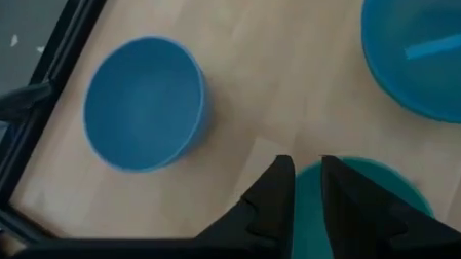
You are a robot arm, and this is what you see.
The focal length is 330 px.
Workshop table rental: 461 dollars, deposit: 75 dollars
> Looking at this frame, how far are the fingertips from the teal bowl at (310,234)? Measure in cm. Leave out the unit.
24
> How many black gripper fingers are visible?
Two
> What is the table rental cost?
461 dollars
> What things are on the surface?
Two blue bowls, one with a light blue object inside, and a teal-green bowl.
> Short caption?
Colourful bowls on a wooden surface
